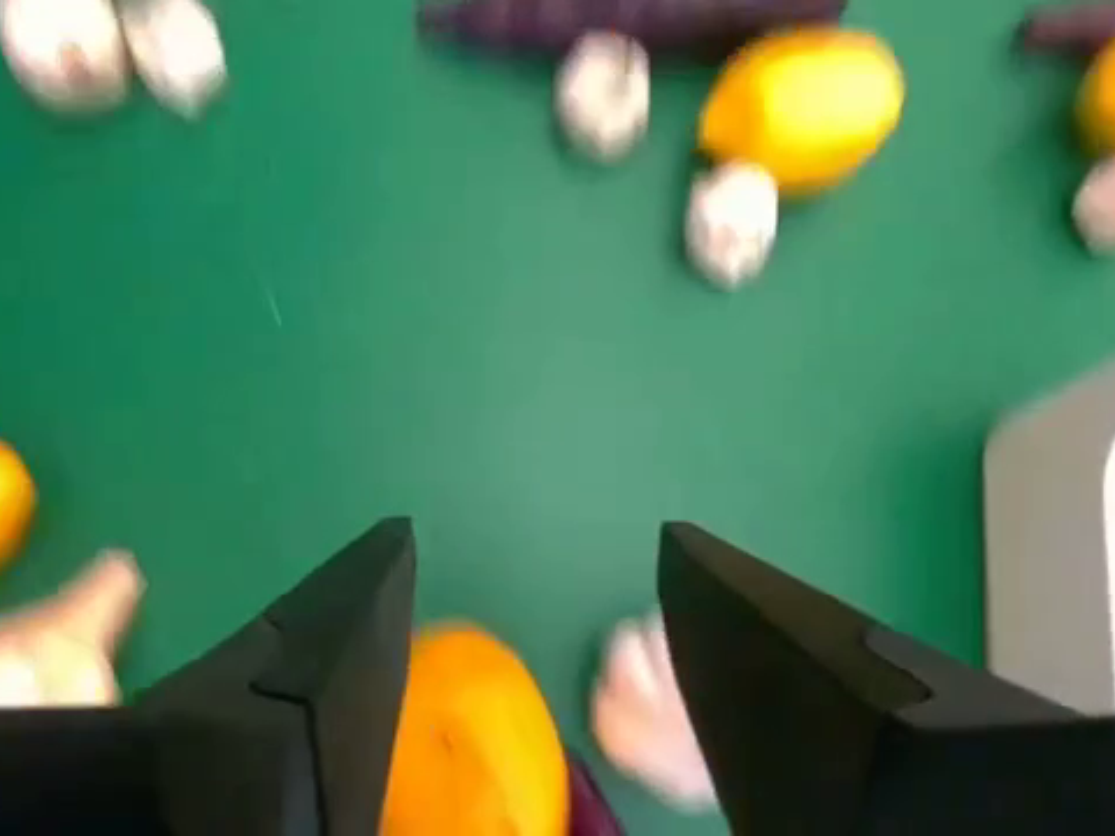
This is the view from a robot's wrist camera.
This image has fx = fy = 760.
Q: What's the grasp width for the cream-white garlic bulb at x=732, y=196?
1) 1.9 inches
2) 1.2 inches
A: 2
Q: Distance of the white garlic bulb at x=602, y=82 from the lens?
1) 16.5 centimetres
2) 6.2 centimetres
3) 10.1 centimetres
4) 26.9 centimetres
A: 4
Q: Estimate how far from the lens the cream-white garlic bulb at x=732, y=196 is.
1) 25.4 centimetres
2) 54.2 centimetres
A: 1
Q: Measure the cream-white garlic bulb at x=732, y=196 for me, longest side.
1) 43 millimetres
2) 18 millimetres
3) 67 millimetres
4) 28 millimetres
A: 1
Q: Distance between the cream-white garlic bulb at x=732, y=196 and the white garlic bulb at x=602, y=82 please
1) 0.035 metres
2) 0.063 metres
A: 2
